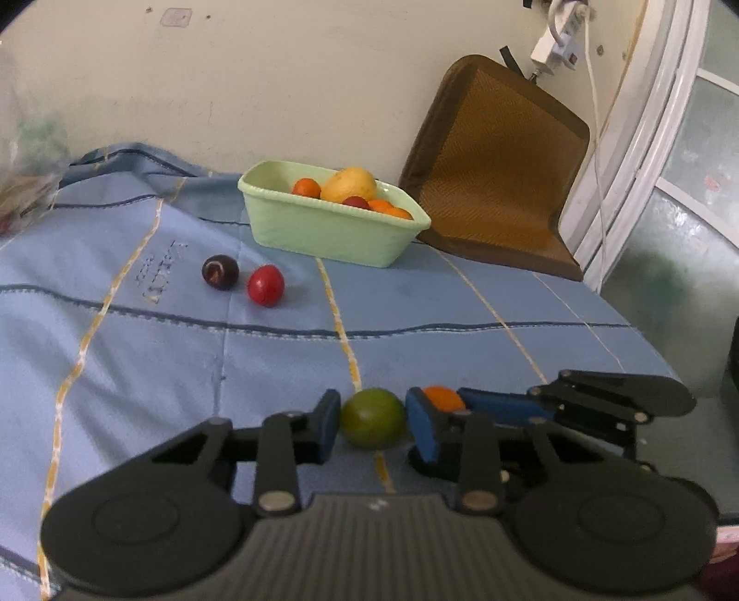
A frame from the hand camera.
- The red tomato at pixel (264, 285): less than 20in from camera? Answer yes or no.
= yes
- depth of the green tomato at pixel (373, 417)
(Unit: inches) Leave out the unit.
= 5.8
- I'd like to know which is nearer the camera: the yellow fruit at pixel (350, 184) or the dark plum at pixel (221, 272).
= dark plum
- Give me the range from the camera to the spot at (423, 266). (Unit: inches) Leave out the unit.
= 13.8
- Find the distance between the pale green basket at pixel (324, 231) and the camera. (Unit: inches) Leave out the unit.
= 10.9
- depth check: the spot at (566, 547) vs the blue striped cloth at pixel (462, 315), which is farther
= blue striped cloth at pixel (462, 315)
